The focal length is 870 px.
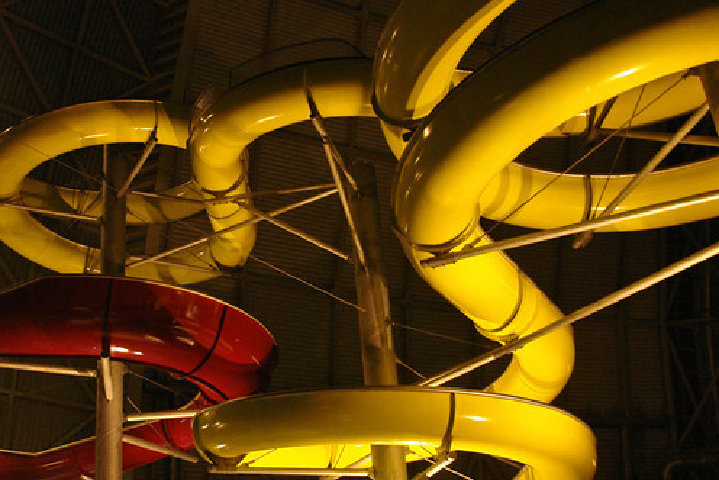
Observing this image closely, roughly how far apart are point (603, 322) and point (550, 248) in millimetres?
2568

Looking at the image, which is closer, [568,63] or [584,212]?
[568,63]

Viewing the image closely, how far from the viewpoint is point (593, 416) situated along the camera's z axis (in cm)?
2297

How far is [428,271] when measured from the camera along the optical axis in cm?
834

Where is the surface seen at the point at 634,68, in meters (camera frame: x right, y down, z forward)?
(1.68, -1.05, 5.64)

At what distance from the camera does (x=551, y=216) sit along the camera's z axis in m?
9.66

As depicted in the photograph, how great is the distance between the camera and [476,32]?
6831mm

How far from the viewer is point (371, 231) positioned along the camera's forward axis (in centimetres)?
1022

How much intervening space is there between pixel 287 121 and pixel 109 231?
10.2 feet

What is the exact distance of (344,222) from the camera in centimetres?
2134

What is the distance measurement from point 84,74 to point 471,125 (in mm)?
16867

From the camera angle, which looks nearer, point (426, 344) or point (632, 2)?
point (632, 2)

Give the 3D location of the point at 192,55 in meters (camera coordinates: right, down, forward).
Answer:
(-3.85, -4.23, 19.68)

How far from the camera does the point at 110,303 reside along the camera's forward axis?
9157 millimetres

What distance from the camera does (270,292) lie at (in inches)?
842

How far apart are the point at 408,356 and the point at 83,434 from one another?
8.49 metres

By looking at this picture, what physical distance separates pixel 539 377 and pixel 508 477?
12.1 meters

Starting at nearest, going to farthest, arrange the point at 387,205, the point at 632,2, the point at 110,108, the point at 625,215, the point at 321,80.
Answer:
the point at 632,2, the point at 625,215, the point at 321,80, the point at 110,108, the point at 387,205

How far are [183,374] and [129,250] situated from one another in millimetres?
11257

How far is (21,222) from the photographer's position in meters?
12.4

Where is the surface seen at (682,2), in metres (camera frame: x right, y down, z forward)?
(1.89, -1.41, 5.45)

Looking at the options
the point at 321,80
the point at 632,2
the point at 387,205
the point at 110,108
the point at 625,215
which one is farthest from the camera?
the point at 387,205

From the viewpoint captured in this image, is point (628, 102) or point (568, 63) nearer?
point (568, 63)
